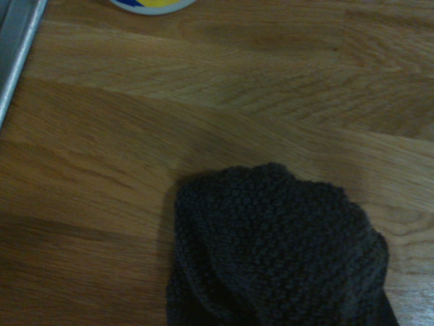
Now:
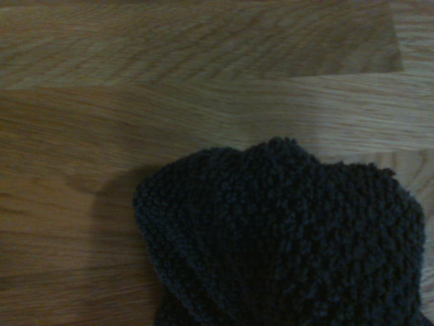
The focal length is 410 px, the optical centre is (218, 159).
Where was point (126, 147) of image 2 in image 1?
[218, 157]
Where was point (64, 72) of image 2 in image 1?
[188, 92]
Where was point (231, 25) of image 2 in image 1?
[328, 81]
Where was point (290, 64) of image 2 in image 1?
[373, 122]
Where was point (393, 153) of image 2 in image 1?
out of view
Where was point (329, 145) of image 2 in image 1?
[394, 198]
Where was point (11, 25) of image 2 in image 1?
[160, 51]
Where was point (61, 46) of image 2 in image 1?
[191, 73]
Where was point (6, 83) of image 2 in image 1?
[146, 91]
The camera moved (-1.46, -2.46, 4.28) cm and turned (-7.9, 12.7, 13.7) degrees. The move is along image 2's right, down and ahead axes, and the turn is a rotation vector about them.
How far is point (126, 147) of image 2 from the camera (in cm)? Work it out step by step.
Same point in image 1: (218, 157)
Lens distortion: small
Without the rotation = (218, 157) rotated by (7.9, -12.7, -13.7) degrees = (118, 111)
Disparity in y = 111 − 147 = -36 px
Pixels from centre = 111 − 159 = -48 px
Depth = (focal length × move down − pixels from centre × move ahead) / disparity = (410 × (-2.46) − (-48) × 4.28) / (-36) = (-1008.6 − (-205.44)) / (-36) = -803.16 / (-36) = 22.3 cm
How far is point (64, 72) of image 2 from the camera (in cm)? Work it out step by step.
Same point in image 1: (188, 92)
Lens distortion: small
Without the rotation = (188, 92) rotated by (7.9, -12.7, -13.7) degrees = (68, 49)
Disparity in y = 49 − 72 = -23 px
Pixels from centre = 49 − 159 = -110 px
Depth = (focal length × move down − pixels from centre × move ahead) / disparity = (410 × (-2.46) − (-110) × 4.28) / (-23) = (-1008.6 − (-470.8)) / (-23) = -537.8 / (-23) = 23.4 cm
